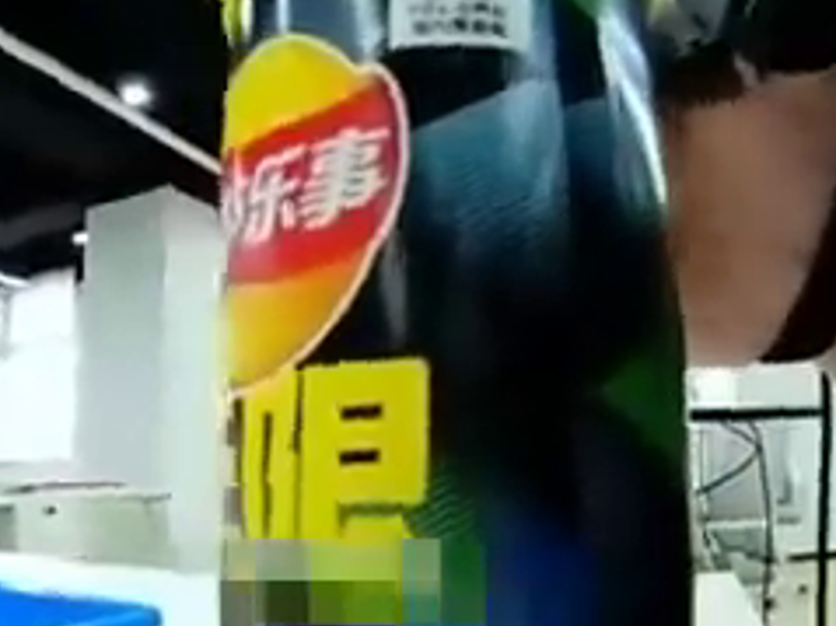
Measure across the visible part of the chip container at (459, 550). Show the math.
Actual size ≈ 5.4 cm
Edge pixels: (223, 543), (688, 516)
Size in pixels = √((688 - 223)² + (543 - 516)²) = 466 px
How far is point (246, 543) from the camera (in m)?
0.08
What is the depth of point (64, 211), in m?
4.49
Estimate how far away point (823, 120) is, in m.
0.19
